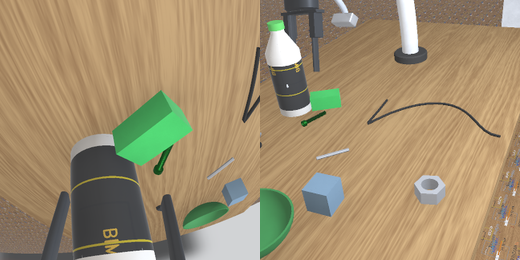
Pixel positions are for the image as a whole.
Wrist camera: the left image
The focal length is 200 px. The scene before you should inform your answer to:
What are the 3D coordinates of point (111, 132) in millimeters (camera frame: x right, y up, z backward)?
(-18, -2, -193)

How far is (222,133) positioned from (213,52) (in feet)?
0.394

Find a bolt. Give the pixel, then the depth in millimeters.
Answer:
(159, 166), 240 millimeters

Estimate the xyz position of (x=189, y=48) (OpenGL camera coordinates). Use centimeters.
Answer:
(4.8, 6.4, -14.2)

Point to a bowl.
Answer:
[203,211]

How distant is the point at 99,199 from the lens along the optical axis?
144 millimetres

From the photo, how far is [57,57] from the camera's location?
127mm

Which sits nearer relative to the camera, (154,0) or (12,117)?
(154,0)

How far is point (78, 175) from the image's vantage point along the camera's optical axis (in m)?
0.166

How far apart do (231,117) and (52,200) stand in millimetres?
279

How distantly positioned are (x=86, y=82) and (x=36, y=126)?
2.60 inches

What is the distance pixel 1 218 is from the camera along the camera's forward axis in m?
2.066

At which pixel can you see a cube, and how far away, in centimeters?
(234, 192), 35.0 centimeters

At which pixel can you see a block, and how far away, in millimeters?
[150, 130], 158 millimeters

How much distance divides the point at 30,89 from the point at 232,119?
0.719ft

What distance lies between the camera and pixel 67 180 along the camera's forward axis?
24.3 centimetres

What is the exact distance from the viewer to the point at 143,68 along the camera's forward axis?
5.86 inches

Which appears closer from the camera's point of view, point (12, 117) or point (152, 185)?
point (12, 117)

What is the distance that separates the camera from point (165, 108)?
15.4 cm

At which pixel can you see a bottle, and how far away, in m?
[108,216], 0.134 m

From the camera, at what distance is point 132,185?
0.541 feet
